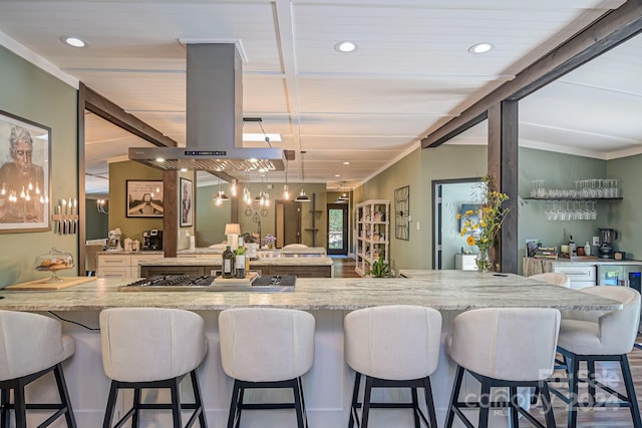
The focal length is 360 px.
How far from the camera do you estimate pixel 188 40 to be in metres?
2.47

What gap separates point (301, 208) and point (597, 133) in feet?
25.4

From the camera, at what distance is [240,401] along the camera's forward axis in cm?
215

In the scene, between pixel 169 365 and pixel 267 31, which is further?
pixel 267 31

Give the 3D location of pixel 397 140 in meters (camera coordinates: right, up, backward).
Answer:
(1.19, 1.14, -5.58)

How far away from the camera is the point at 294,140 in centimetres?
549

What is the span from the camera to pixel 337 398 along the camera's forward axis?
7.67 feet

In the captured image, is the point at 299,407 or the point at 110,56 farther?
the point at 110,56

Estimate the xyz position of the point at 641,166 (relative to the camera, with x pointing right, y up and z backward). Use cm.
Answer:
(423, 62, -475)

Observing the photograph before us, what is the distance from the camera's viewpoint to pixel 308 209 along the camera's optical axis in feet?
35.9

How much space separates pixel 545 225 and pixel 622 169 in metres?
1.23

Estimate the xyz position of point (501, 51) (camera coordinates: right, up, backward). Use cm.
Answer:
(131, 118, -261)

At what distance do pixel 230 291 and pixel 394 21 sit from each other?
2027mm

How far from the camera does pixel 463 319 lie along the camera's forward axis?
1907 mm

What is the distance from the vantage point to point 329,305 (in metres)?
2.02

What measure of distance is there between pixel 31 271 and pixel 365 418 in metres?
2.59

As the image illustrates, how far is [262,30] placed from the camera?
7.70 feet

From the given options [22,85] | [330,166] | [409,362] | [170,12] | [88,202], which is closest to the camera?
[409,362]

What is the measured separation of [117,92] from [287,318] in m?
2.99

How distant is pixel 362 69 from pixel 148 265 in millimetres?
3330

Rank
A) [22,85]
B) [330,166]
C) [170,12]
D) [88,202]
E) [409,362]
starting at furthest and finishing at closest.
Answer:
[88,202] > [330,166] > [22,85] > [170,12] > [409,362]

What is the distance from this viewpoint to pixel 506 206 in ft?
11.0

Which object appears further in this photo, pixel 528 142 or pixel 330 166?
pixel 330 166
